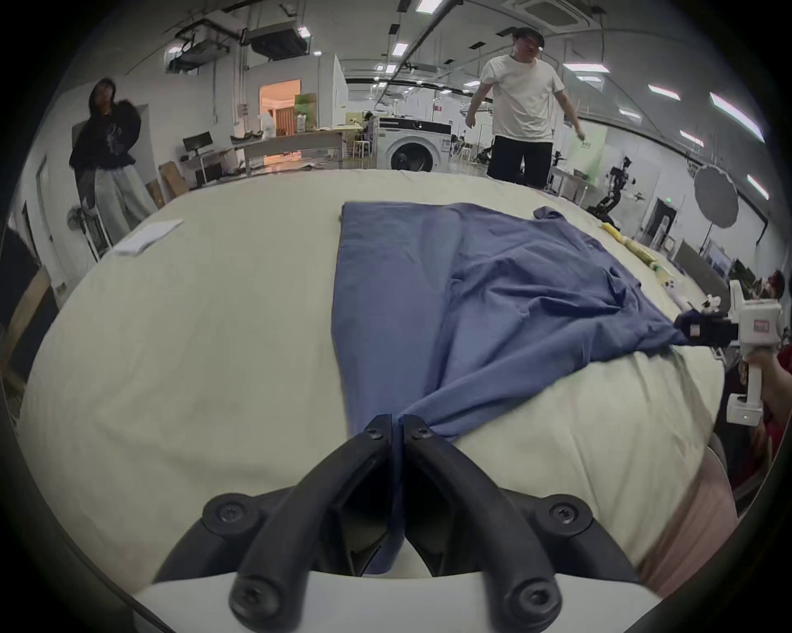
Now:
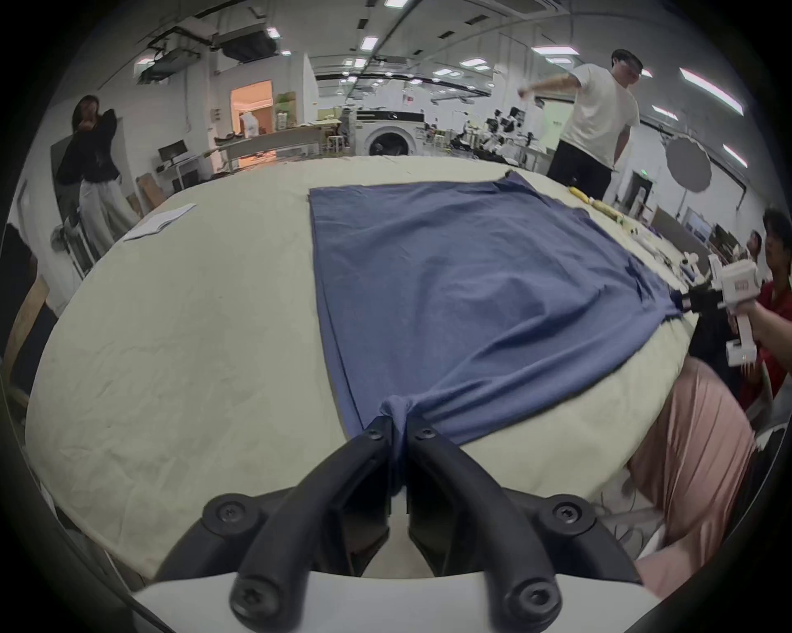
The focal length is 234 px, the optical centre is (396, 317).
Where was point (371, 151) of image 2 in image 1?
[394, 161]
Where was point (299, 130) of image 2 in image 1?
[320, 134]
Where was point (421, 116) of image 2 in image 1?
[448, 128]
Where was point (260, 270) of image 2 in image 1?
[199, 362]
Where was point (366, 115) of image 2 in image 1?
[390, 123]
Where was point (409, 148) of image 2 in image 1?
[434, 161]
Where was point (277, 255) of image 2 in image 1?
[222, 337]
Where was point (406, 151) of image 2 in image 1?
[430, 163]
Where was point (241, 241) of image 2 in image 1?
[195, 299]
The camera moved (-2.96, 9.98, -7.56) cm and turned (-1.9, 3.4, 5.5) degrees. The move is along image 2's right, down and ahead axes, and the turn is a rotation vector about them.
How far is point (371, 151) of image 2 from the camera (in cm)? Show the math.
Same point in image 1: (394, 161)
Lens distortion: too large to triangulate
Depth by eye ≈ 165.9 cm
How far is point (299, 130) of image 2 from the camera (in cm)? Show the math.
Same point in image 1: (320, 134)
Lens distortion: too large to triangulate
Depth by eye ≈ 119.8 cm
